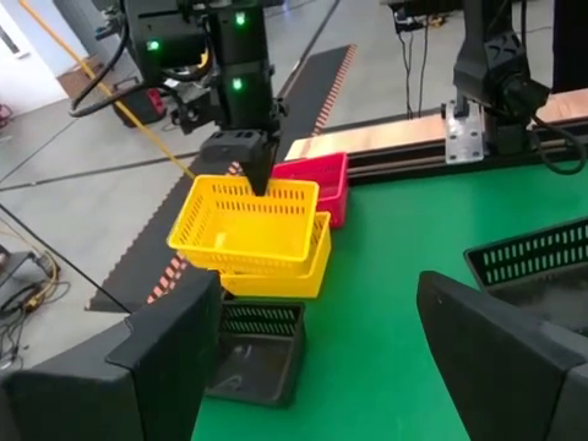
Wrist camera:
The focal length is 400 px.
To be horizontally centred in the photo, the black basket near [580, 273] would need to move left.
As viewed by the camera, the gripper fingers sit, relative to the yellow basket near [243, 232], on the right.
